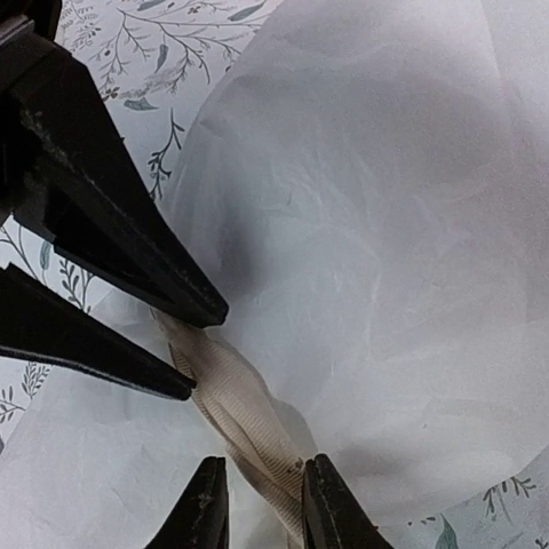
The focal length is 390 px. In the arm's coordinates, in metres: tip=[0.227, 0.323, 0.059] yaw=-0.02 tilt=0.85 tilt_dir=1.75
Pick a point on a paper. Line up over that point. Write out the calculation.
Paper: pixel (397, 191)
Spot straight below the gripper: (272, 467)
Gap right in the picture ≈ 0.041 m
Gap up in the picture ≈ 0.069 m
Picture right, in the arm's axes = (cos(yaw), sin(yaw)) = (cos(-0.02), sin(-0.02)) = (1.000, -0.020)
Picture up, in the arm's axes = (-sin(yaw), cos(yaw)) = (0.020, 1.000)
Move = gap right · picture right + gap up · picture up = 0.041 · (1.000, -0.020) + 0.069 · (0.020, 1.000) = (0.042, 0.068) m
New position = tip + move = (0.227, 0.323) + (0.042, 0.068) = (0.269, 0.391) m
Distance to move = √(0.042² + 0.068²) = 0.080 m
Lined up before moving (within 0.02 m)? 0.080 ≥ 0.02, so no
